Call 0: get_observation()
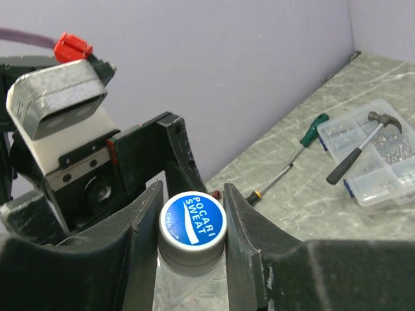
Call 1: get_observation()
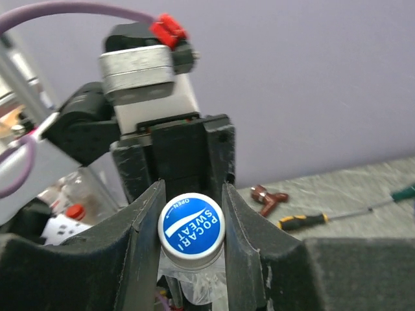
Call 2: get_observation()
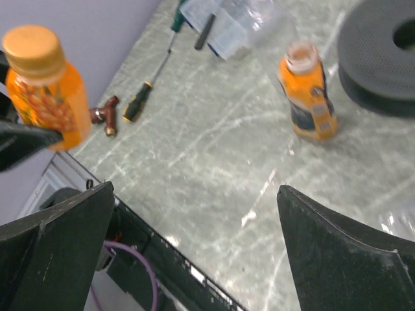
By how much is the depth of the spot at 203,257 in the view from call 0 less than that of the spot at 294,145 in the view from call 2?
37.9 centimetres.
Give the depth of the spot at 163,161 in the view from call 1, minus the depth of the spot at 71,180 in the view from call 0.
3.0 centimetres.
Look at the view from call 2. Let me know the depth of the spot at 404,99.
37.1 centimetres.
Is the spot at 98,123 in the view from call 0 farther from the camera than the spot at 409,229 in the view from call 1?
No.
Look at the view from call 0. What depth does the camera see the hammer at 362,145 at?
49.1 centimetres.
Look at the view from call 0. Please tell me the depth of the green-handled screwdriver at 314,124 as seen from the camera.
61.5 centimetres.
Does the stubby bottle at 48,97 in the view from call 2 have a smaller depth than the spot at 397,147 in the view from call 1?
Yes.
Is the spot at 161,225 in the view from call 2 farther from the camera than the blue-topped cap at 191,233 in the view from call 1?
Yes.
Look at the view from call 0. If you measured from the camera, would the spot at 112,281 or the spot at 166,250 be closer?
The spot at 112,281.
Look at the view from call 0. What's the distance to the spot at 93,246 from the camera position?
6.8 centimetres.
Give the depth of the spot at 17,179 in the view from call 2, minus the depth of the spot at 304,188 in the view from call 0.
13.7 centimetres.
